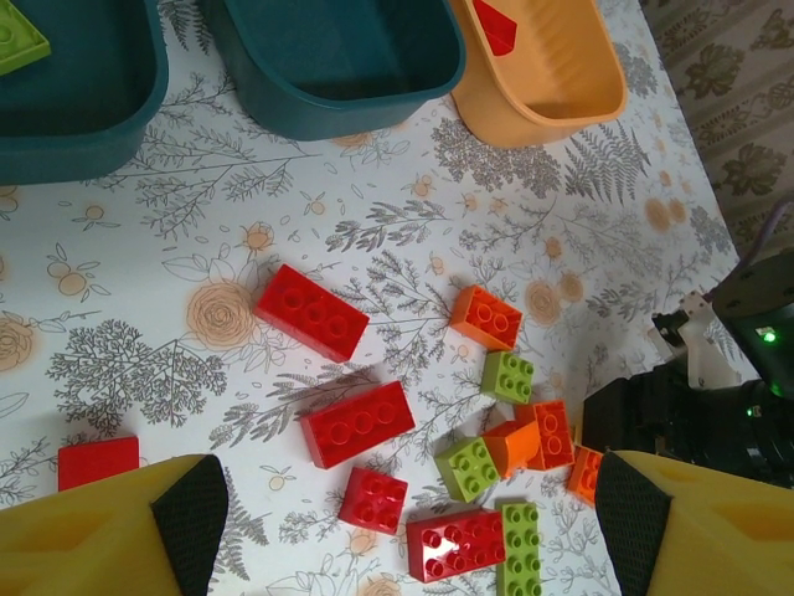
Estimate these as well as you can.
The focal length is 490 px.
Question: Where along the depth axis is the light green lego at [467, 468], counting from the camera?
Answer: 12.5 inches.

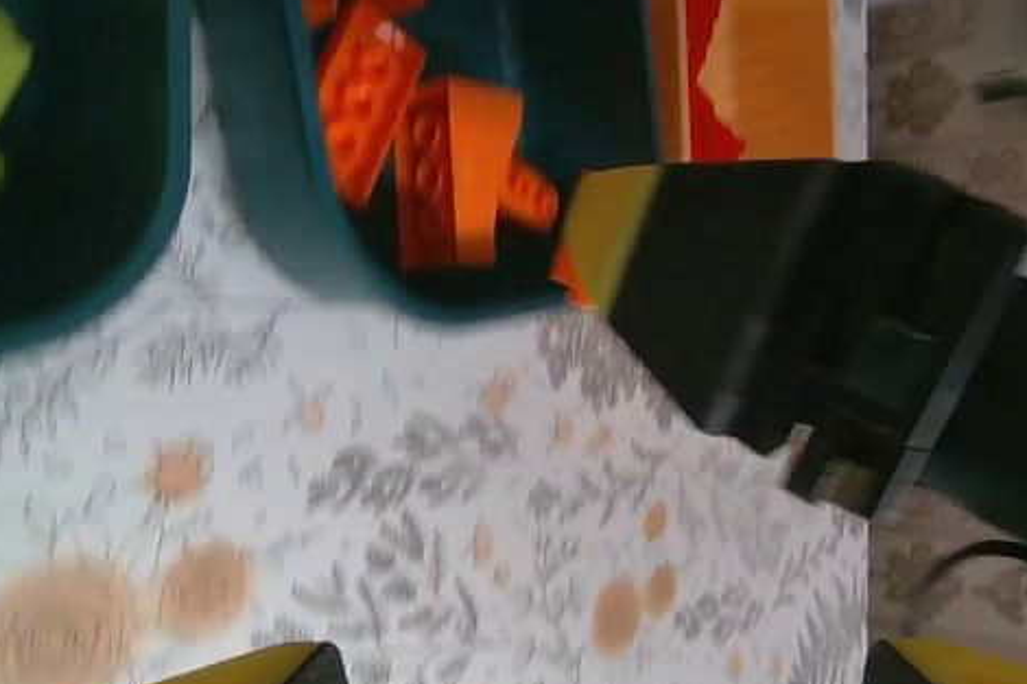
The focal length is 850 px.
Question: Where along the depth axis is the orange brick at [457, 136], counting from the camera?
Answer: 11.7 inches.

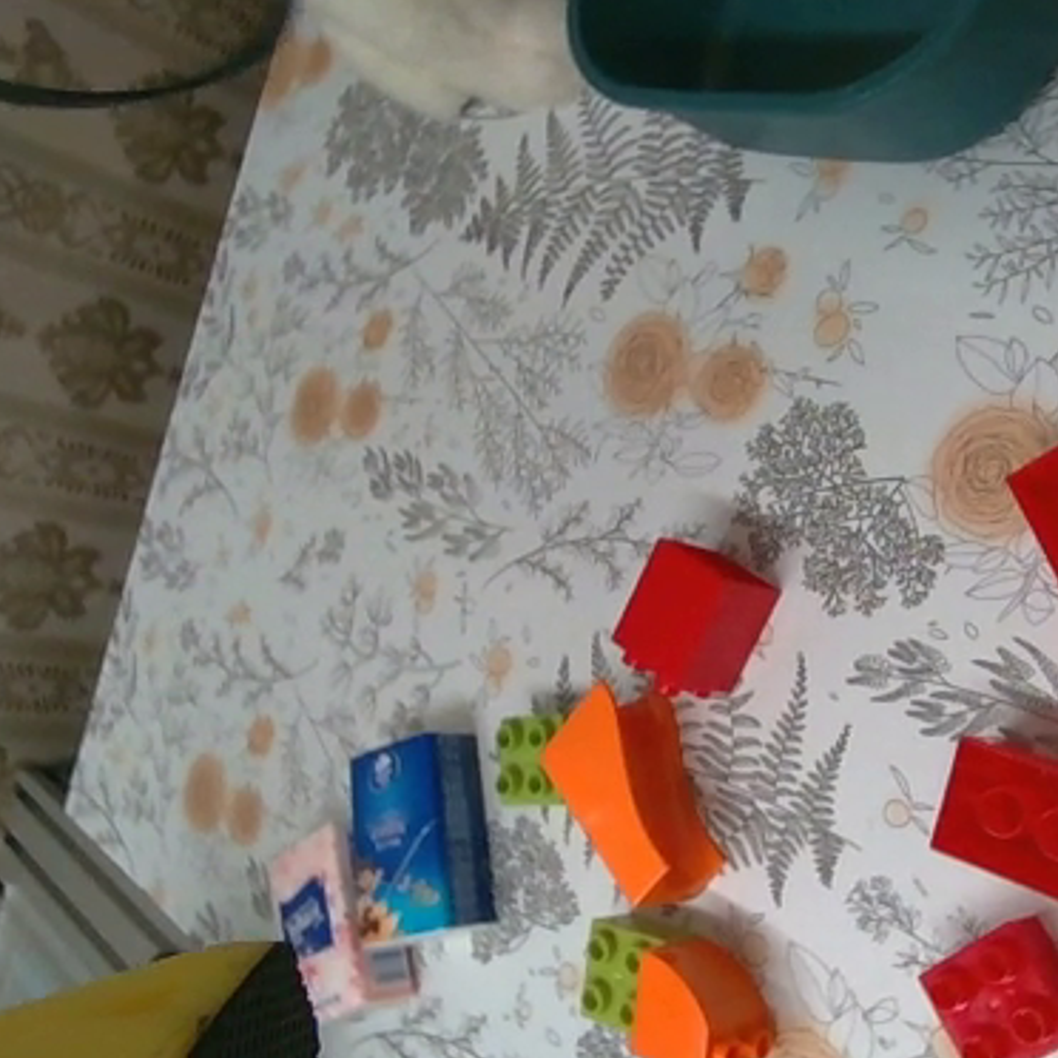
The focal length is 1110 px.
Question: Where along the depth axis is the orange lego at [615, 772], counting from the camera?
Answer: 13.9 inches.

